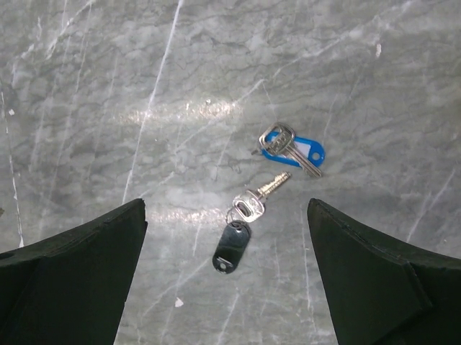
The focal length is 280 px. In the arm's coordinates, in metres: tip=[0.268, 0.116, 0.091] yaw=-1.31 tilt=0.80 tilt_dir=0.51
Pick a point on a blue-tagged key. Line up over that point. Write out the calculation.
Blue-tagged key: at (292, 149)
Spot straight below the gripper: (255, 183)
Error right in the picture ≈ 0.028 m
Error up in the picture ≈ 0.028 m
Picture right, in the arm's axes = (cos(yaw), sin(yaw)) = (cos(-1.31), sin(-1.31)) = (0.258, -0.966)
Picture up, in the arm's axes = (-sin(yaw), cos(yaw)) = (0.966, 0.258)
Move = error right × picture right + error up × picture up = 0.028 × (0.258, -0.966) + 0.028 × (0.966, 0.258) = (0.034, -0.020) m
New position = tip + move = (0.268, 0.116) + (0.034, -0.020) = (0.302, 0.096) m
Length of the move = √(0.034² + (-0.020)²) = 0.039 m
Lined up to begin with (within 0.02 m)? 0.039 ≥ 0.02, so no
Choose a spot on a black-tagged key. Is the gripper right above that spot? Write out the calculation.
Black-tagged key: at (248, 206)
Spot straight below the gripper: (255, 183)
Error right in the picture ≈ -0.005 m
Error up in the picture ≈ -0.019 m
Picture right, in the arm's axes = (cos(yaw), sin(yaw)) = (cos(-1.31), sin(-1.31)) = (0.258, -0.966)
Picture up, in the arm's axes = (-sin(yaw), cos(yaw)) = (0.966, 0.258)
Move = error right × picture right + error up × picture up = -0.005 × (0.258, -0.966) + (-0.019) × (0.966, 0.258) = (-0.020, 0.000) m
New position = tip + move = (0.268, 0.116) + (-0.020, 0.000) = (0.248, 0.116) m
Length of the move = √((-0.020)² + 0.000²) = 0.02000 m
Lined up (within 0.02 m)? 0.02000 ≥ 0.02, so no
